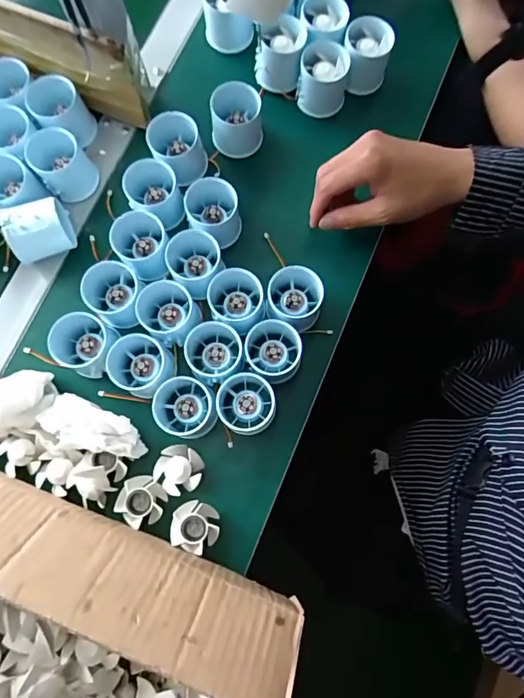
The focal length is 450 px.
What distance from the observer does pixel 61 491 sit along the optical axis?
0.42m

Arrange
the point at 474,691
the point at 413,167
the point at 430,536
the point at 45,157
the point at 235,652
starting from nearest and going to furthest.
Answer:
the point at 235,652
the point at 413,167
the point at 45,157
the point at 430,536
the point at 474,691

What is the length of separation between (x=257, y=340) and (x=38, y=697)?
0.33 meters

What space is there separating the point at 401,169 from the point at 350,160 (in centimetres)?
4.5

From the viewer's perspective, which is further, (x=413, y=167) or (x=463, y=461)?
(x=463, y=461)

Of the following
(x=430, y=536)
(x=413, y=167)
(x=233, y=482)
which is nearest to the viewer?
(x=413, y=167)

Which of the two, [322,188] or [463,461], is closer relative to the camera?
[322,188]

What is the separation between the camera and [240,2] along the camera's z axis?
1.110 feet

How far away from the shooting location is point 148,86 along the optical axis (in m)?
0.52

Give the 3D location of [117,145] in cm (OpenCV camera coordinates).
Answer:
(-16.4, -23.2, 52.2)

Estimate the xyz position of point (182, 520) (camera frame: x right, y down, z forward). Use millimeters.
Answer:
(-71, 156, 414)

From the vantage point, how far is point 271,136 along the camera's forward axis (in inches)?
20.75

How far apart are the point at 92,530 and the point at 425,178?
410 millimetres

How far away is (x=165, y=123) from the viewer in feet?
1.54

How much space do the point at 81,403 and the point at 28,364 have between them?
3.77 inches

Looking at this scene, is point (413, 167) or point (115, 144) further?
point (115, 144)

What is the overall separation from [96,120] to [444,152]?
37.8 cm

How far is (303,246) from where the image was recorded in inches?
20.63

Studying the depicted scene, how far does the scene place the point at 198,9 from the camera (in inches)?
21.46

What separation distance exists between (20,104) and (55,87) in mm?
42

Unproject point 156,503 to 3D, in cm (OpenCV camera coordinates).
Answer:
(-9.7, 14.2, 42.0)

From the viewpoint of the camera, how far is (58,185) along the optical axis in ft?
1.55

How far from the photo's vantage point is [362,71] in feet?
1.62
